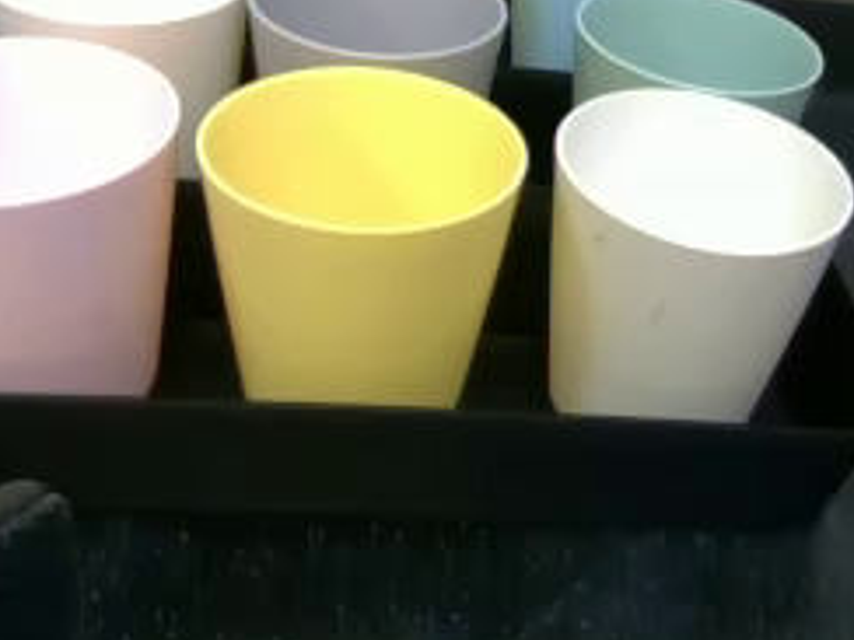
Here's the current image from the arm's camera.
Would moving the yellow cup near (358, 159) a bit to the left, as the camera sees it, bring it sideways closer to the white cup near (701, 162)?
no
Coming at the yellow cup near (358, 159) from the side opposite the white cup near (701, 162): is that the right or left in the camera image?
left
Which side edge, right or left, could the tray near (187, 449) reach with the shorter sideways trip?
left
